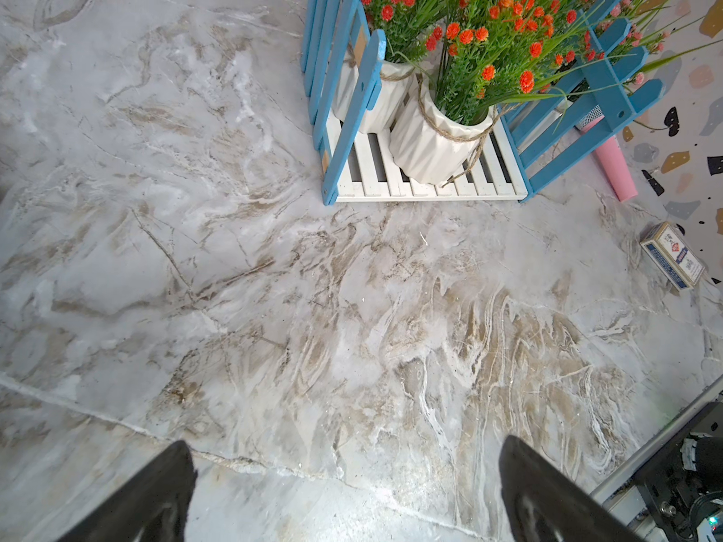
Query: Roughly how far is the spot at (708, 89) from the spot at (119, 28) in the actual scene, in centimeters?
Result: 83.7
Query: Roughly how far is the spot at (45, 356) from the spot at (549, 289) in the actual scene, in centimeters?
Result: 51.8
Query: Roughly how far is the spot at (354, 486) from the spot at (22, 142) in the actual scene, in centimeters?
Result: 40.8
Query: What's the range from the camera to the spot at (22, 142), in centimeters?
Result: 26.2
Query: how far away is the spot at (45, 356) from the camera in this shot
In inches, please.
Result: 8.6
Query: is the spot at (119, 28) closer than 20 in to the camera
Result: yes
